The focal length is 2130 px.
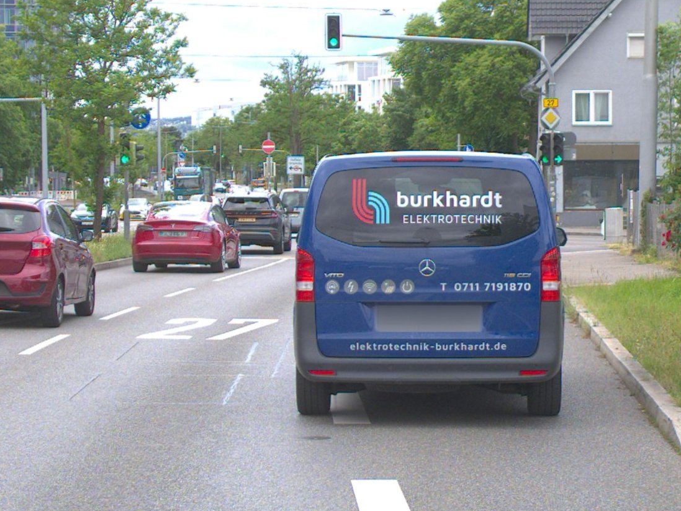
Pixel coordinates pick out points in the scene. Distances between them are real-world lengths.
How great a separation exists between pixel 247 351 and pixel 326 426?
267 inches

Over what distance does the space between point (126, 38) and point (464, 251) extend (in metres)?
37.4

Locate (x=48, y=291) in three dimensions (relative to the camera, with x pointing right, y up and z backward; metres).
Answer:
(-3.25, -0.40, -23.70)

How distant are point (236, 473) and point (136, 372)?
683 cm

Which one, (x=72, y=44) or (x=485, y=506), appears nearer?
(x=485, y=506)

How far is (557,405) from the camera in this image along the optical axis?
567 inches

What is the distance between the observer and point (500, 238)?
13.8 meters

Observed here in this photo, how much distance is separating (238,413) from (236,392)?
161 centimetres

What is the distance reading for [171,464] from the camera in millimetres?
12420

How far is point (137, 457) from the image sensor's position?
41.5ft

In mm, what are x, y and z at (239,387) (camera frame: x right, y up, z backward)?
(-834, -1081, -17481)

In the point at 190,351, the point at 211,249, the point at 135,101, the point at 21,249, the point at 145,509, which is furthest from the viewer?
the point at 135,101

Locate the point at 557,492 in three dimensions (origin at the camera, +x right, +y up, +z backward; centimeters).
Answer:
(114, -124, -1119)

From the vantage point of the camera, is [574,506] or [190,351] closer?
[574,506]

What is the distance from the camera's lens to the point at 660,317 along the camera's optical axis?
2363 centimetres

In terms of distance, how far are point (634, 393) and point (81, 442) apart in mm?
5345

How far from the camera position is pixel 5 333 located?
76.5 feet

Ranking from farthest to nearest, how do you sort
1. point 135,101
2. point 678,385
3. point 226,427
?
point 135,101
point 678,385
point 226,427

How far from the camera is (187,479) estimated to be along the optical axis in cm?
1171

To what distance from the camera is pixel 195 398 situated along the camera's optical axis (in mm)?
16406

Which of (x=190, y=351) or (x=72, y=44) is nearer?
(x=190, y=351)

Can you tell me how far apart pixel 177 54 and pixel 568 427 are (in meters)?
36.9

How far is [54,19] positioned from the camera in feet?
166
